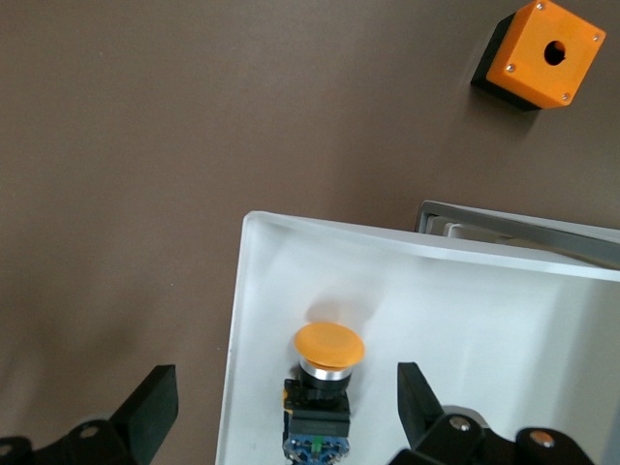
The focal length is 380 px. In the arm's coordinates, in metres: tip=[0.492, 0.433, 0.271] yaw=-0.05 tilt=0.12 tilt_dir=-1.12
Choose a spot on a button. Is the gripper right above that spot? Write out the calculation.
Button: at (327, 360)
Going straight down, the gripper lands at: (287, 321)
Error right in the picture: about 0.022 m
Error up in the picture: about -0.013 m
Picture right, in the arm's axes = (cos(yaw), sin(yaw)) = (cos(-0.05), sin(-0.05)) = (0.999, -0.050)
Picture up, in the arm's axes = (-sin(yaw), cos(yaw)) = (0.050, 0.999)
Move = error right * picture right + error up * picture up = 0.022 * (0.999, -0.050) + (-0.013) * (0.050, 0.999) = (0.021, -0.014) m
Target = tip + move = (0.492, 0.433) + (0.021, -0.014) = (0.513, 0.419) m
Length of the move = sqrt(0.021^2 + (-0.014)^2) = 0.025 m
Lined up (within 0.02 m)? 0.025 >= 0.02, so no
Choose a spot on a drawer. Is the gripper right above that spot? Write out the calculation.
Drawer: at (436, 320)
Going straight down, the gripper lands at: (287, 321)
Error right in the picture: about 0.088 m
Error up in the picture: about -0.006 m
Picture right, in the arm's axes = (cos(yaw), sin(yaw)) = (cos(-0.05), sin(-0.05)) = (0.999, -0.050)
Picture up, in the arm's axes = (-sin(yaw), cos(yaw)) = (0.050, 0.999)
Move = error right * picture right + error up * picture up = 0.088 * (0.999, -0.050) + (-0.006) * (0.050, 0.999) = (0.088, -0.010) m
Target = tip + move = (0.492, 0.433) + (0.088, -0.010) = (0.580, 0.423) m
Length of the move = sqrt(0.088^2 + (-0.010)^2) = 0.089 m
Lined up (within 0.02 m)? 0.089 >= 0.02, so no
